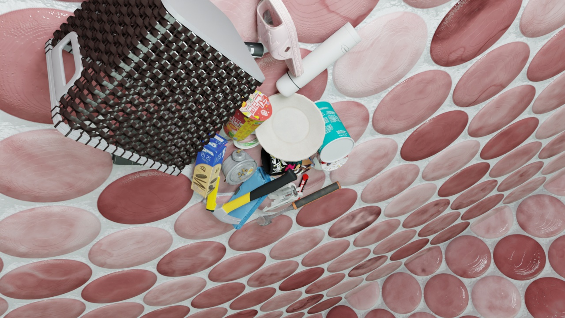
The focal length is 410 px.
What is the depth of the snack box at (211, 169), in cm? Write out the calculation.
Endpoints: (217, 134), (202, 196)
Actual span ≈ 17.5 cm
Span in pixels = √((217 − 202)² + (196 − 134)²) = 64 px
Distance from the camera = focal length × actual span ÷ span in pixels = 410 × 17.5 ÷ 64 = 112.1 cm
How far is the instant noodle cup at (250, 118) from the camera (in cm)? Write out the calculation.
Endpoints: (268, 97), (228, 136)
Actual span ≈ 13.7 cm
Span in pixels = √((268 − 228)² + (136 − 97)²) = 56 px
Distance from the camera = focal length × actual span ÷ span in pixels = 410 × 13.7 ÷ 56 = 100.3 cm
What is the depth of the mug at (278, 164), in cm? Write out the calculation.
Endpoints: (260, 152), (300, 165)
Actual span ≈ 12.5 cm
Span in pixels = √((300 − 260)² + (165 − 152)²) = 42 px
Distance from the camera = focal length × actual span ÷ span in pixels = 410 × 12.5 ÷ 42 = 122.0 cm
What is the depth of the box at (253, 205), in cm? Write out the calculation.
Endpoints: (273, 178), (233, 225)
Actual span ≈ 19.9 cm
Span in pixels = √((273 − 233)² + (225 − 178)²) = 62 px
Distance from the camera = focal length × actual span ÷ span in pixels = 410 × 19.9 ÷ 62 = 131.6 cm
